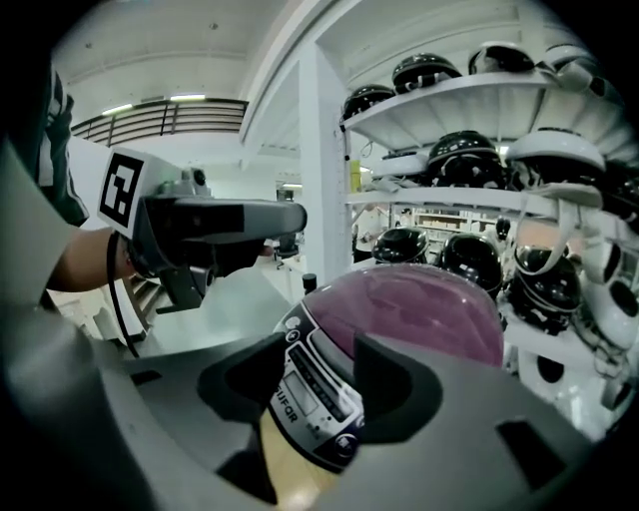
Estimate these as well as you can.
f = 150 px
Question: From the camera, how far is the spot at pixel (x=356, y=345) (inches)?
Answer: 3.3 in or so.

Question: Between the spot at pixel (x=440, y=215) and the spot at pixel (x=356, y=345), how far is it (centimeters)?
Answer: Somewhere around 551.8 cm.

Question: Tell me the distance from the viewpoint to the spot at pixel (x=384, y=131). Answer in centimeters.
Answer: Close to 68.3 cm.

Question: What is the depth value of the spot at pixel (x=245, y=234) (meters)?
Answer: Close to 0.096 m.

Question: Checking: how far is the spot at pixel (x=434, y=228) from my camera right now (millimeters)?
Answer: The spot at pixel (x=434, y=228) sits about 4073 mm away.

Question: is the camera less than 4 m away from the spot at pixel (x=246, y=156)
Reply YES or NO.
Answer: YES

